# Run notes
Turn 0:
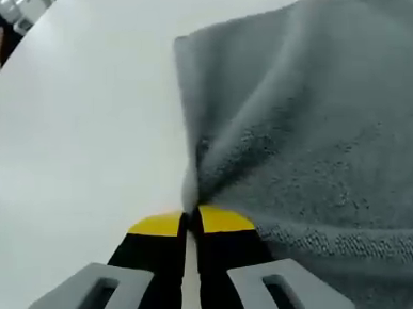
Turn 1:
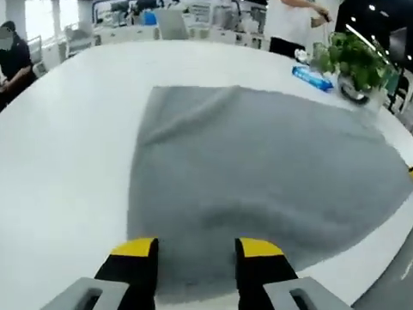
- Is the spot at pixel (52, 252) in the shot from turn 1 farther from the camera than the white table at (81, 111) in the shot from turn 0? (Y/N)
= N
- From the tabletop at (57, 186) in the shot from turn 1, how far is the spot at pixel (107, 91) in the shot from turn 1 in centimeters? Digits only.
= 23.6
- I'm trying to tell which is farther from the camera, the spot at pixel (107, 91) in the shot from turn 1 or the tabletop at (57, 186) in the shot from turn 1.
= spot at pixel (107, 91) in the shot from turn 1
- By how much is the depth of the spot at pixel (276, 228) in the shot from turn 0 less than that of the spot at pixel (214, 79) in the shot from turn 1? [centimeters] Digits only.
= 28.5
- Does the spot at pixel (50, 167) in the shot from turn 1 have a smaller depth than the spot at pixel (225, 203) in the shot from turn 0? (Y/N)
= N
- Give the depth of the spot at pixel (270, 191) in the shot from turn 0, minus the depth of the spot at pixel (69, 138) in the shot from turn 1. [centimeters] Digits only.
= -7.3
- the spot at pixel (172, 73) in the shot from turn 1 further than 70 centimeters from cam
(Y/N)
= N
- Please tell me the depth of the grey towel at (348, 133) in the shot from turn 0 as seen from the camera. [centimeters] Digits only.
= 12.3
